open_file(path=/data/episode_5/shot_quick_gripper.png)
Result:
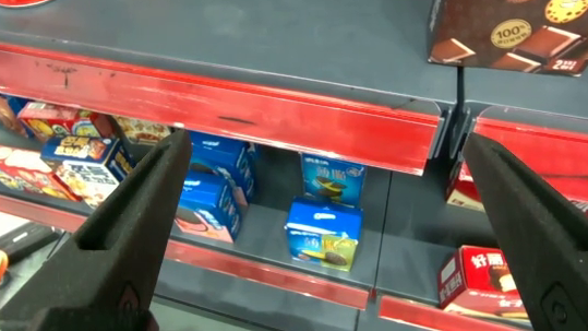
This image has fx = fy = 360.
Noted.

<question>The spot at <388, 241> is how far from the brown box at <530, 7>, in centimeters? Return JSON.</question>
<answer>{"answer_cm": 45.5}</answer>
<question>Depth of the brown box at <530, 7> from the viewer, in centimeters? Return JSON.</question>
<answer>{"answer_cm": 18.0}</answer>
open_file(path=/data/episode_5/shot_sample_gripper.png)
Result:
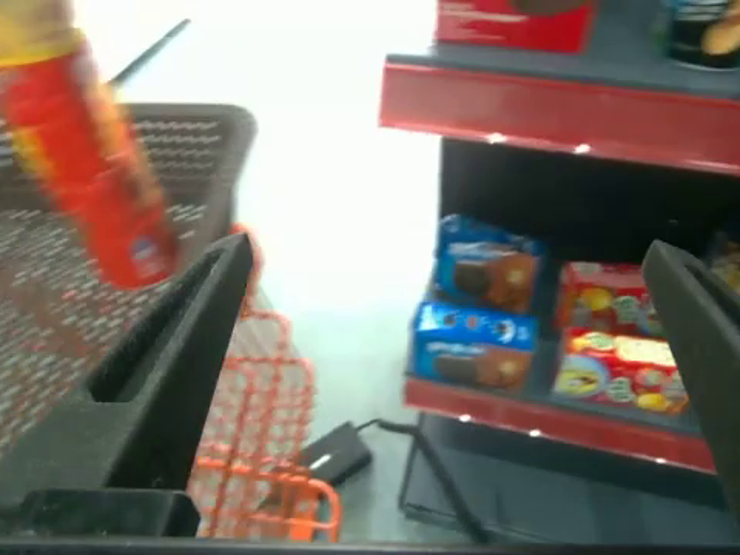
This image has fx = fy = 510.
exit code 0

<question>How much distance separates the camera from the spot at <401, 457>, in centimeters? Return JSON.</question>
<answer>{"answer_cm": 108.1}</answer>
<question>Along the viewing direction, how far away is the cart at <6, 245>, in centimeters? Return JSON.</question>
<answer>{"answer_cm": 41.5}</answer>
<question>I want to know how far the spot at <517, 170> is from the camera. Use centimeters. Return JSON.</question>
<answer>{"answer_cm": 64.4}</answer>
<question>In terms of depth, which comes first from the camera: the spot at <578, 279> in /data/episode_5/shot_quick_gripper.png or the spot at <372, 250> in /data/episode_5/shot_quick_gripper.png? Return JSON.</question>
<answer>{"answer": "spot at <578, 279> in /data/episode_5/shot_quick_gripper.png"}</answer>
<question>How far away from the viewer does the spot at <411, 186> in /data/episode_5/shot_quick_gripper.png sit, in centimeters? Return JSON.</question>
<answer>{"answer_cm": 62.9}</answer>
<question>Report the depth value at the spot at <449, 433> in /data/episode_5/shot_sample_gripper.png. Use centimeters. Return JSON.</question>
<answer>{"answer_cm": 101.5}</answer>
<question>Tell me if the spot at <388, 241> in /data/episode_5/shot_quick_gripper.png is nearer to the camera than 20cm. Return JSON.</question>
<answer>{"answer": false}</answer>
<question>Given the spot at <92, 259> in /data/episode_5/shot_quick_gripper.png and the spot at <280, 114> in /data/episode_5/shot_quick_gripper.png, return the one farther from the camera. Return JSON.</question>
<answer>{"answer": "spot at <280, 114> in /data/episode_5/shot_quick_gripper.png"}</answer>
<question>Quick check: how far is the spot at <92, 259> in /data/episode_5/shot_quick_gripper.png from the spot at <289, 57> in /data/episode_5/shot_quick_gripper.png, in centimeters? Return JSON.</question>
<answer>{"answer_cm": 19.0}</answer>
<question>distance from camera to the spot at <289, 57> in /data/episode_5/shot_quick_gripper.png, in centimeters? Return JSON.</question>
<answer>{"answer_cm": 23.7}</answer>
